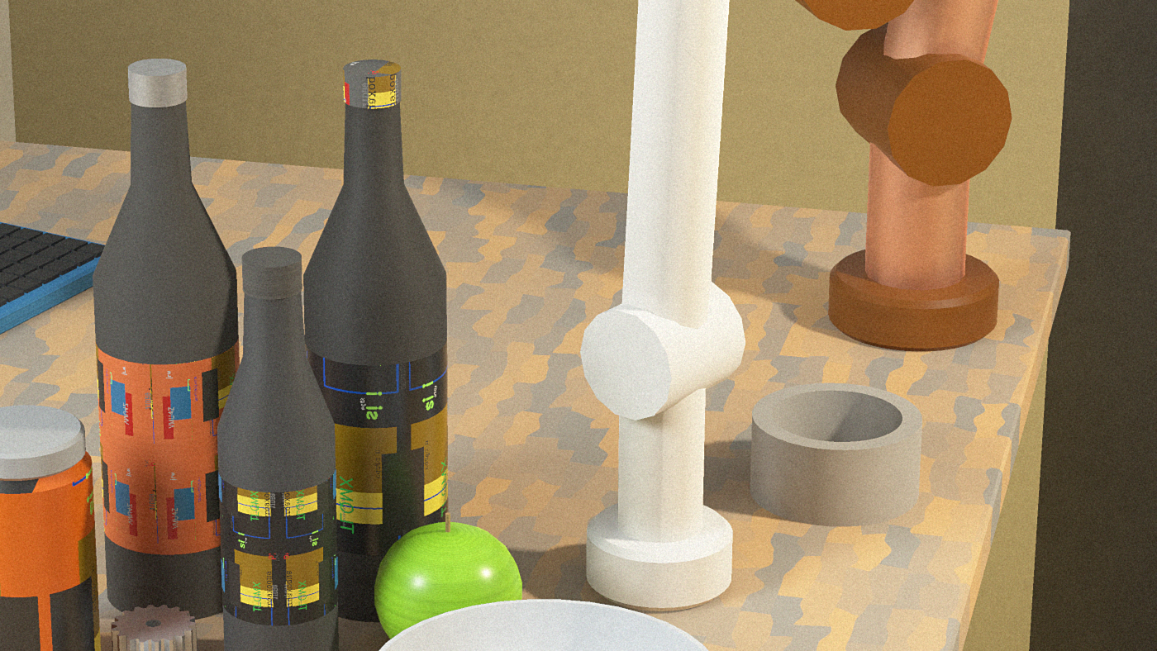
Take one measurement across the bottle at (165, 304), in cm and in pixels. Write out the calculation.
True span ≈ 29.8 cm
Endpoints: (157, 58), (175, 607)
Span in the image = √((175 − 157)² + (607 − 58)²) = 549 px
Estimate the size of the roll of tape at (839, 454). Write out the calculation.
True span ≈ 9.7 cm
Endpoints: (751, 451), (920, 458)
Span in the image = √((920 − 751)² + (458 − 451)²) = 169 px
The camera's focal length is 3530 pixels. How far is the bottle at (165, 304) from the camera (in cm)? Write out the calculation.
Distance from the camera = focal length × true span / span in the image = 3530 × 29.8 / 549 = 191.6 cm
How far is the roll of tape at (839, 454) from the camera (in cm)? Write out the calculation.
Distance from the camera = focal length × true span / span in the image = 3530 × 9.7 / 169 = 202.6 cm
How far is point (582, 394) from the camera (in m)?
2.203
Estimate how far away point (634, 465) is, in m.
1.911
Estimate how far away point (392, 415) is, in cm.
186.3
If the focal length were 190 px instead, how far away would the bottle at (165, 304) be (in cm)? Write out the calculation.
Distance from the camera = focal length × true span / span in the image = 190 × 29.8 / 549 = 10.3 cm
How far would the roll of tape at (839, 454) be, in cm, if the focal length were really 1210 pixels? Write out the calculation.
Distance from the camera = focal length × true span / span in the image = 1210 × 9.7 / 169 = 69.4 cm
